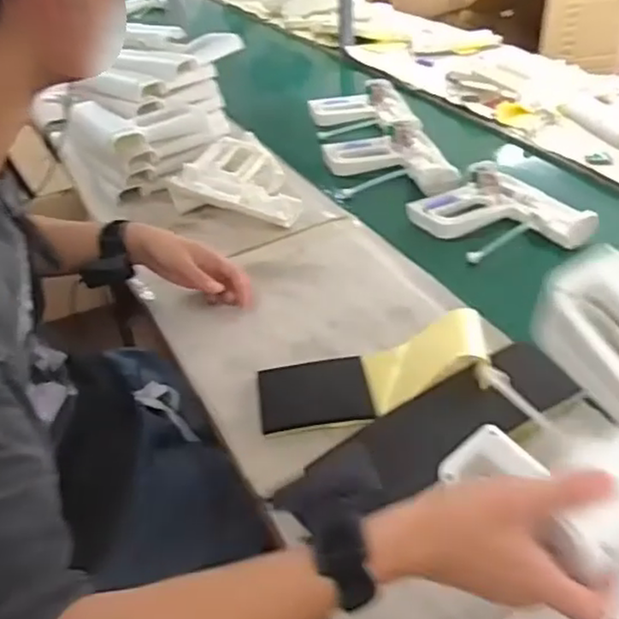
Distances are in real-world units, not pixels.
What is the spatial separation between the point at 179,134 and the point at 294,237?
29.2 cm

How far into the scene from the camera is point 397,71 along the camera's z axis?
62.58 inches

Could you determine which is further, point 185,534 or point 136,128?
point 136,128

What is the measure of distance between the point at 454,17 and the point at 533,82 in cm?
115.5

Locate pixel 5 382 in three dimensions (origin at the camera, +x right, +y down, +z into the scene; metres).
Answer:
(-0.203, 0.049, 0.456)

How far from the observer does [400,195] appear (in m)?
1.098

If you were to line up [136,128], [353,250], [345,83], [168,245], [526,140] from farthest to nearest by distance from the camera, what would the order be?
[345,83] > [526,140] > [136,128] > [353,250] > [168,245]

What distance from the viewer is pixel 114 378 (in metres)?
0.869

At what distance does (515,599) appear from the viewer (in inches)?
16.31

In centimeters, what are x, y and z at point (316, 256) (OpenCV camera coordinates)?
(1.0, -7.3, 94.6)

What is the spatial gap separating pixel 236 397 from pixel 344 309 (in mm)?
192

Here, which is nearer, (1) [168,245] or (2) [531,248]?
(1) [168,245]

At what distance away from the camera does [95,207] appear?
47.40 inches

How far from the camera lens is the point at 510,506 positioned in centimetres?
41.5

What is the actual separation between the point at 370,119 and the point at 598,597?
1062 mm

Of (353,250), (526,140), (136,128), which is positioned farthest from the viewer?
(526,140)

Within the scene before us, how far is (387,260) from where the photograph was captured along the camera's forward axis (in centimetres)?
91.0

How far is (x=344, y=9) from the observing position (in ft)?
5.546

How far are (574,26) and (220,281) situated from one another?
5.327 ft

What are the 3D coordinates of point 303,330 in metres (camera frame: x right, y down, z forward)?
(-0.008, 0.025, 0.828)

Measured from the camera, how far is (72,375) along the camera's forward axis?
81.8 centimetres

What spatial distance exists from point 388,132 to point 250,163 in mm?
269

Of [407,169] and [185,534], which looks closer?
[185,534]
